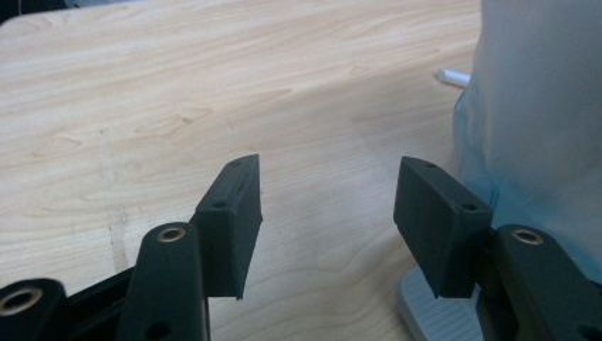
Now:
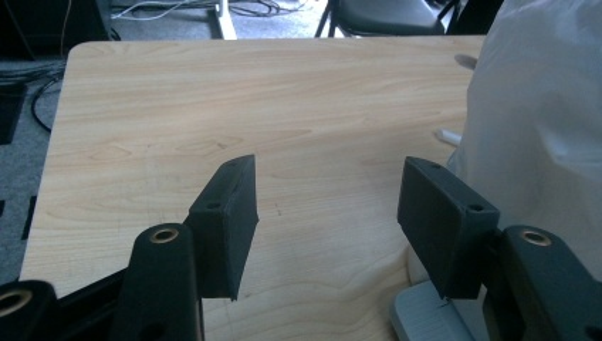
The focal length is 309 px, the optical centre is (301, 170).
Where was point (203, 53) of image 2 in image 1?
[158, 14]
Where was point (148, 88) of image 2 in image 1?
[96, 64]
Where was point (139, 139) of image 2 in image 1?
[90, 126]
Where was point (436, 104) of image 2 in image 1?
[435, 40]
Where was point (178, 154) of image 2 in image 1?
[136, 137]
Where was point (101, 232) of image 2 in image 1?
[53, 241]
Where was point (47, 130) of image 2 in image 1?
hidden
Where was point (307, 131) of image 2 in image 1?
[286, 91]
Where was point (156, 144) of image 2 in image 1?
[110, 128]
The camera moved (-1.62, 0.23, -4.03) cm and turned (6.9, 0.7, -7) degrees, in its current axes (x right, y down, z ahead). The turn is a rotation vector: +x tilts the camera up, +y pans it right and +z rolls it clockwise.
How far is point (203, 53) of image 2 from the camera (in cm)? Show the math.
In image 1: (158, 14)
Lens distortion: small
Corrected for the turn = (158, 14) rotated by (-6.9, -0.7, 7) degrees = (178, 42)
Shift in x = 178 - 203 = -25 px
Pixels from centre = 178 - 301 = -123 px
Depth = (focal length * move right - pixels from centre * move ahead) / shift = (309 * (-1.62) - (-123) * (-4.03)) / (-25) = (-500.58 - 495.69) / (-25) = -996.27 / (-25) = 39.9 cm
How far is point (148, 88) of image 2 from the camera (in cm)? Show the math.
In image 1: (96, 64)
Lens distortion: small
Corrected for the turn = (96, 64) rotated by (-6.9, -0.7, 7) degrees = (110, 80)
Shift in x = 110 - 148 = -38 px
Pixels from centre = 110 - 301 = -191 px
Depth = (focal length * move right - pixels from centre * move ahead) / shift = (309 * (-1.62) - (-191) * (-4.03)) / (-38) = (-500.58 - 769.73) / (-38) = -1270.31 / (-38) = 33.4 cm
